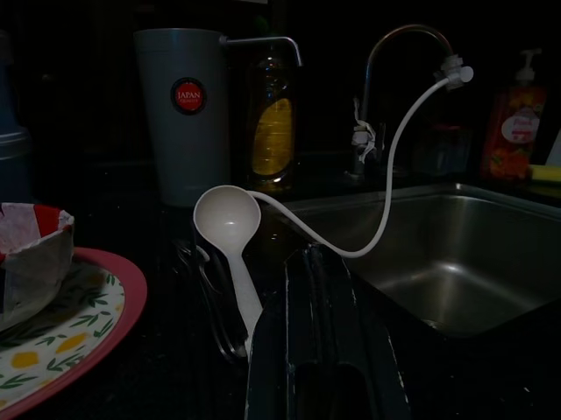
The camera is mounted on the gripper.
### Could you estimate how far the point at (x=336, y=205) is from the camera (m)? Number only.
0.657

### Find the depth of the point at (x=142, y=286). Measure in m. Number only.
0.271

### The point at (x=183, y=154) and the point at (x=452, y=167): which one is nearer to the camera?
point at (x=183, y=154)

